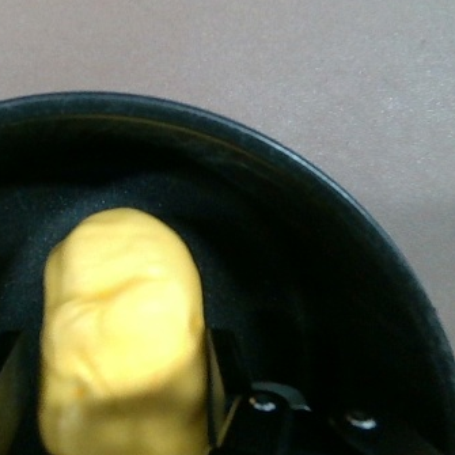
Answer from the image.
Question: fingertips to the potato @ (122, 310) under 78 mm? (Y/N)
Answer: Y

